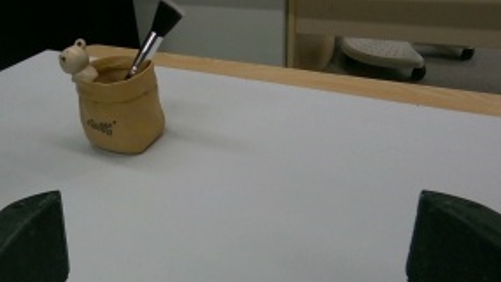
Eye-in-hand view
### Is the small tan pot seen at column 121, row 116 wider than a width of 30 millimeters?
Yep.

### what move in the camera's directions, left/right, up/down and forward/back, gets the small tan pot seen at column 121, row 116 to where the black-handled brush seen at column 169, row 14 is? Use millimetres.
45 to the right; 90 up; 11 back

